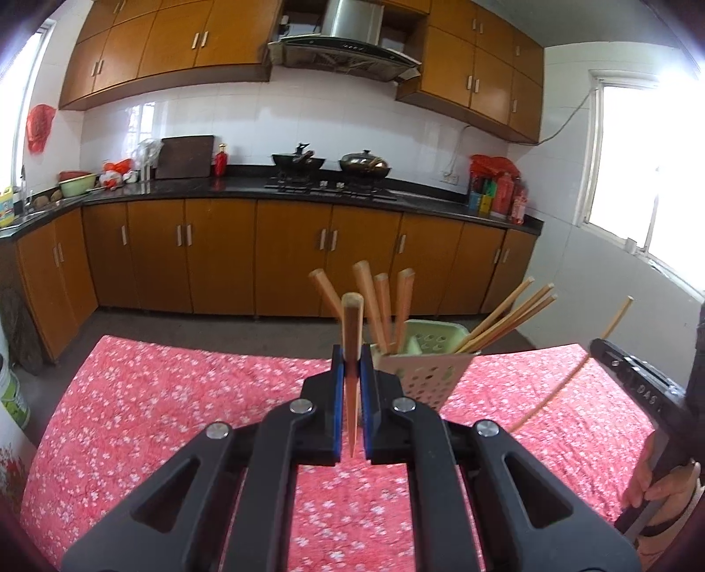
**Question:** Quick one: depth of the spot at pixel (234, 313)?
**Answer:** Close to 147.1 cm.

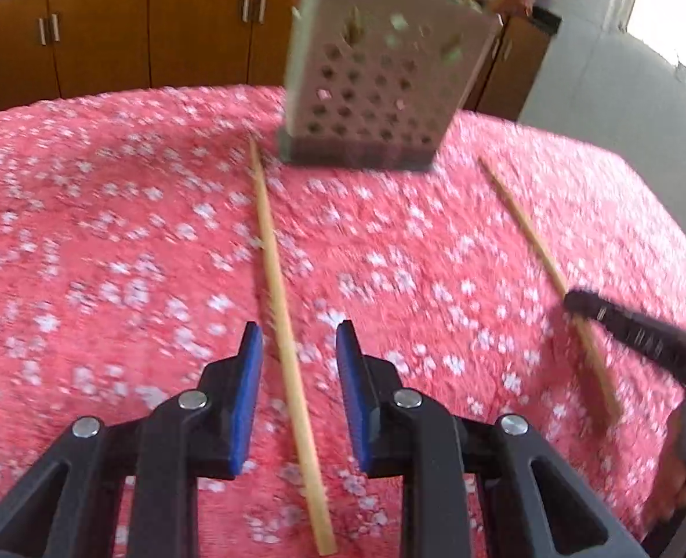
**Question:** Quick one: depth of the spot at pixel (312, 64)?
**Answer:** Close to 18.9 cm.

